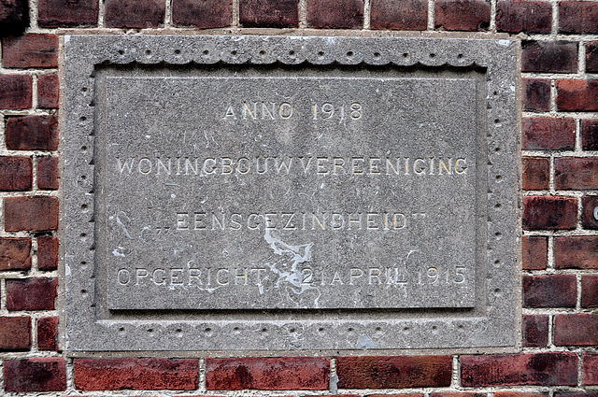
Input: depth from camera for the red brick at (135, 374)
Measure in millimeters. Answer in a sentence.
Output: The depth of the red brick at (135, 374) is 1055 mm.
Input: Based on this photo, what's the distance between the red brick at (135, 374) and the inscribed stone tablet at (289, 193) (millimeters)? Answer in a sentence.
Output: The distance from the red brick at (135, 374) to the inscribed stone tablet at (289, 193) is 399 mm.
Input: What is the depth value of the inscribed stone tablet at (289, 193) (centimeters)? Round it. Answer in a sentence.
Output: The distance between the lens and the inscribed stone tablet at (289, 193) is 106 cm.
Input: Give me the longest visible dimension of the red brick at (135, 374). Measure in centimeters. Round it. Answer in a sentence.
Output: The longest side of the red brick at (135, 374) is approximately 21 cm.
